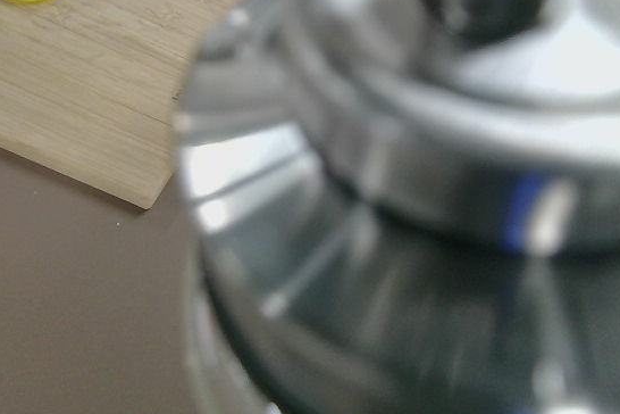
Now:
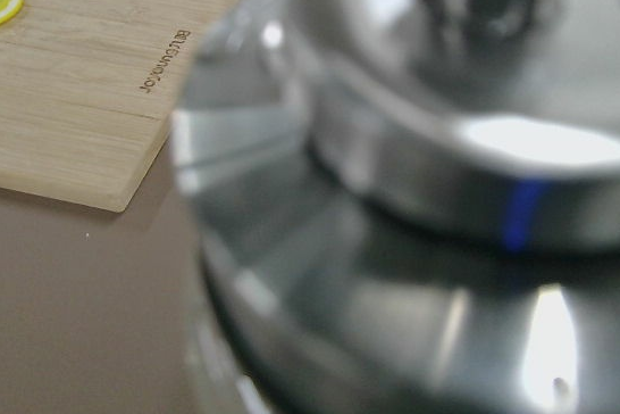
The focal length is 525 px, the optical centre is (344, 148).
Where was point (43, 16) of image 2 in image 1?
[85, 0]
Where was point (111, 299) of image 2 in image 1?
[137, 284]
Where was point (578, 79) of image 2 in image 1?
hidden
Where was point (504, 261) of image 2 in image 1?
moved
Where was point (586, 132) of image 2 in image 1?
hidden
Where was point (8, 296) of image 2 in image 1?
[51, 267]
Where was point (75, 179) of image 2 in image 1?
[115, 175]
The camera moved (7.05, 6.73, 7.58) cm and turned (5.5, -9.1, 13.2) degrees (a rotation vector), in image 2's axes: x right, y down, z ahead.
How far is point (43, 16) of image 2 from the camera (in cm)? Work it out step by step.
Same point in image 1: (85, 0)
Lens distortion: small
Corrected for the turn = (85, 0) rotated by (-5.5, 9.1, -13.2) degrees = (166, 109)
Disparity in x = 166 - 43 = 123 px
Pixels from centre = 166 - 344 = -178 px
Depth = (focal length * move right - pixels from centre * move ahead) / disparity = (525 * 7.05 - (-178) * 7.58) / 123 = (3701.25 - (-1349.24)) / 123 = 5050.49 / 123 = 41.1 cm
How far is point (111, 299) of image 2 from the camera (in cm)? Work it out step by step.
Same point in image 1: (137, 284)
Lens distortion: small
Corrected for the turn = (137, 284) rotated by (-5.5, 9.1, -13.2) degrees = (264, 366)
Disparity in x = 264 - 111 = 153 px
Pixels from centre = 264 - 344 = -80 px
Depth = (focal length * move right - pixels from centre * move ahead) / disparity = (525 * 7.05 - (-80) * 7.58) / 153 = (3701.25 - (-606.4)) / 153 = 4307.65 / 153 = 28.2 cm
